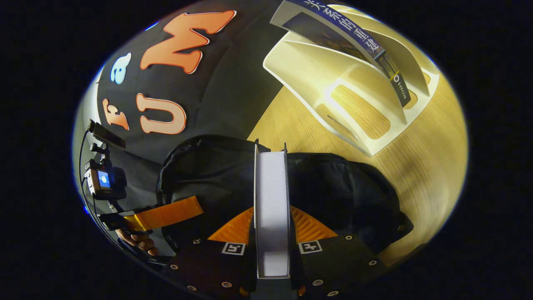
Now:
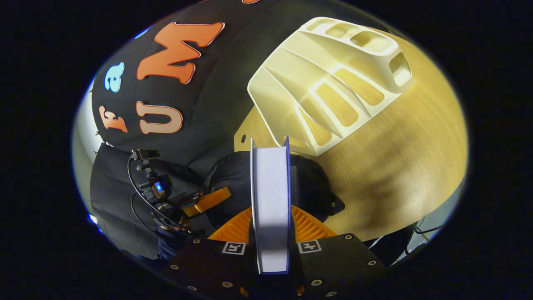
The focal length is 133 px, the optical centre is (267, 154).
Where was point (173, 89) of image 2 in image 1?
[177, 81]
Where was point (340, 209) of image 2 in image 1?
[402, 232]
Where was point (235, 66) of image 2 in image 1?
[247, 55]
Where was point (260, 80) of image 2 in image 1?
[278, 55]
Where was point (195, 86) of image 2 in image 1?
[202, 77]
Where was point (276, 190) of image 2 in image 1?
moved
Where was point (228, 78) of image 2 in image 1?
[240, 70]
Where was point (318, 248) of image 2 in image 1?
on the gripper
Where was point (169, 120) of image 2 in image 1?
[171, 117]
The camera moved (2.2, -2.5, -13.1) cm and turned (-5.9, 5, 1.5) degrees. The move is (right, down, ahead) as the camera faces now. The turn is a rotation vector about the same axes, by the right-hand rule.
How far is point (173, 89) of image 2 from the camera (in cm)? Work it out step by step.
Same point in image 1: (177, 81)
Lens distortion: too large to triangulate
Estimated depth ≈ 43.6 cm
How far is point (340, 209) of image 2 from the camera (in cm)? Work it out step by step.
Same point in image 1: (402, 232)
Lens distortion: too large to triangulate
Estimated depth ≈ 22.2 cm
